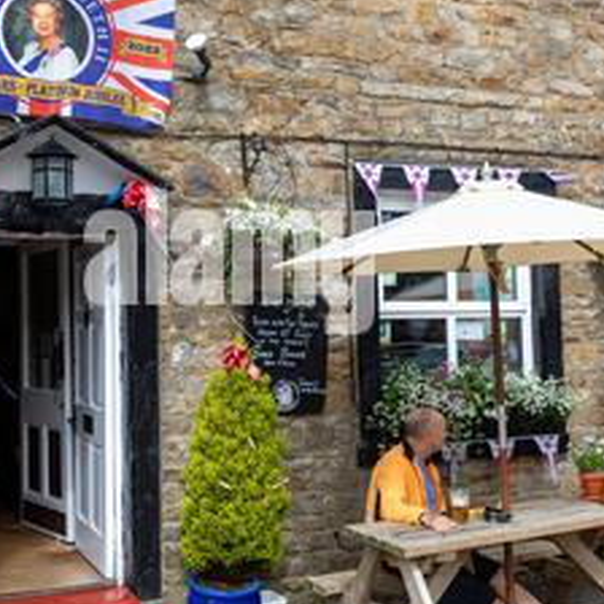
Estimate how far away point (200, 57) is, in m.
5.781
